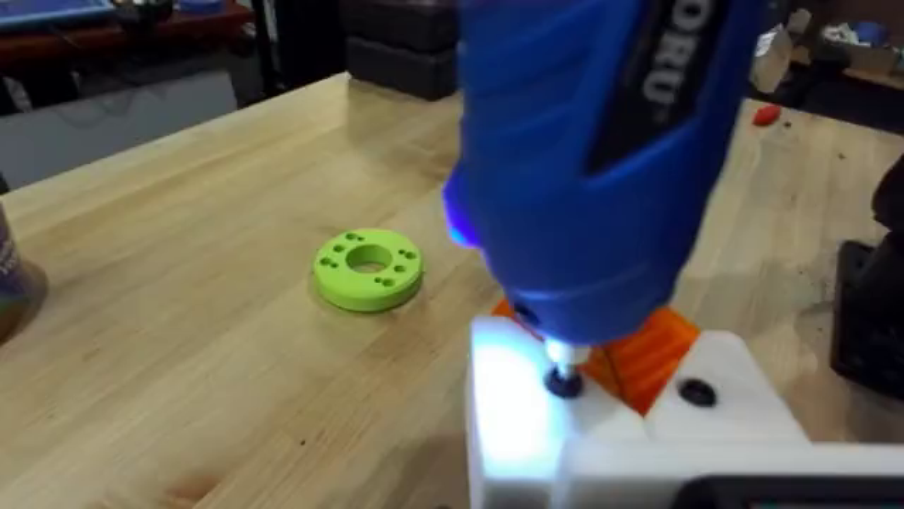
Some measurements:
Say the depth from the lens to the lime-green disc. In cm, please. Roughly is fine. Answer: 44 cm
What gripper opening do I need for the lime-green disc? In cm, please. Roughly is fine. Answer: 9 cm
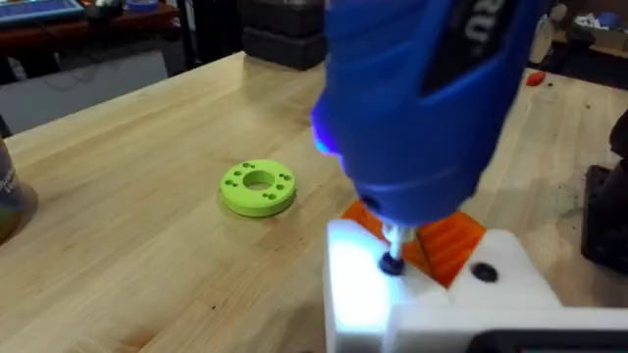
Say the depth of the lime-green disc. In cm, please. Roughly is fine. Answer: 44 cm
